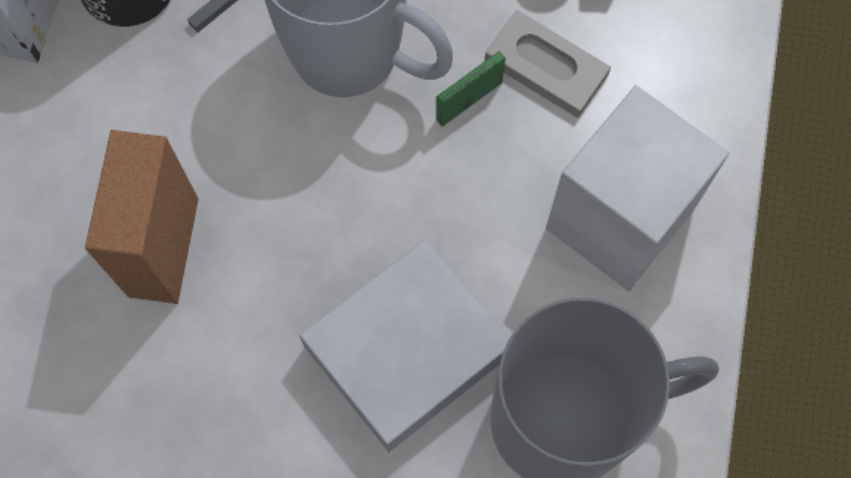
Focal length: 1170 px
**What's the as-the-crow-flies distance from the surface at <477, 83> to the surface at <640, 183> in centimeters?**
15 centimetres

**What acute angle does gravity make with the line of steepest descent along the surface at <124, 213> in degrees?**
90 degrees

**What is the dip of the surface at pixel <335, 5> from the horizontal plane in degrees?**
1 degree

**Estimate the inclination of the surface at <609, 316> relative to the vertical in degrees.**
0 degrees

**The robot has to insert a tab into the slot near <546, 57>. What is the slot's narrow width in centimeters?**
2 centimetres

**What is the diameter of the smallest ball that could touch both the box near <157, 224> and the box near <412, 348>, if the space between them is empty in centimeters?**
9 centimetres

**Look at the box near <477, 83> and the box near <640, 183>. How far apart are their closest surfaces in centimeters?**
9 centimetres

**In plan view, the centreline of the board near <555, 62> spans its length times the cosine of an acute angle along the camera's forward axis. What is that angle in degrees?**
56 degrees

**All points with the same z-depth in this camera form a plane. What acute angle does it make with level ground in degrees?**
19 degrees

